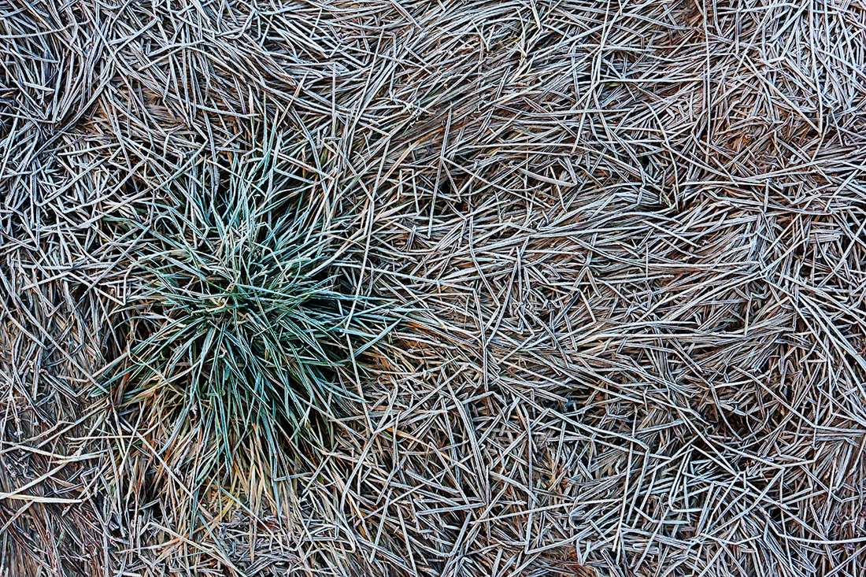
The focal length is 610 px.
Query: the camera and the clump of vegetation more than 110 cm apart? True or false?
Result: false
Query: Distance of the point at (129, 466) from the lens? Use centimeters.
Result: I'd estimate 54.9 cm.
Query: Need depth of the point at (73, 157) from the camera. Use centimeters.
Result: 55.4 cm from the camera.
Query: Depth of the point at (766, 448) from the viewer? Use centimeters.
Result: The camera is 55.7 cm from the point at (766, 448).
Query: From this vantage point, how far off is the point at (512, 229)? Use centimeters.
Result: The depth is 56.4 cm.
